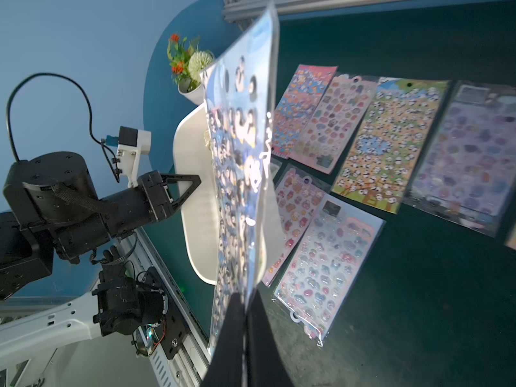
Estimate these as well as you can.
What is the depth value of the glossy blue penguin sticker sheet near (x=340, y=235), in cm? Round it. That's 36 centimetres.
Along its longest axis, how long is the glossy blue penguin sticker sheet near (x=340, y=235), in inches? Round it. Best guess, 8 inches.
